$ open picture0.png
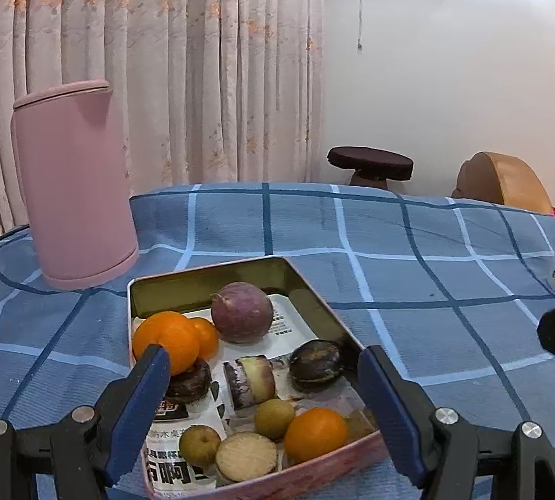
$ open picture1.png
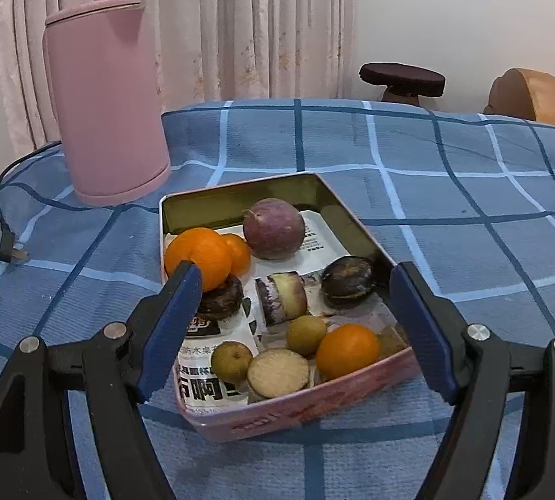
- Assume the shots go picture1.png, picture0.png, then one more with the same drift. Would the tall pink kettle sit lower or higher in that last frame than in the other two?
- lower
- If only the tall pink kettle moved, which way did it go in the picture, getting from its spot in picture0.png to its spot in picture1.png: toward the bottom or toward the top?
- toward the top
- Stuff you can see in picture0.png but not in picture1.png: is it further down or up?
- up
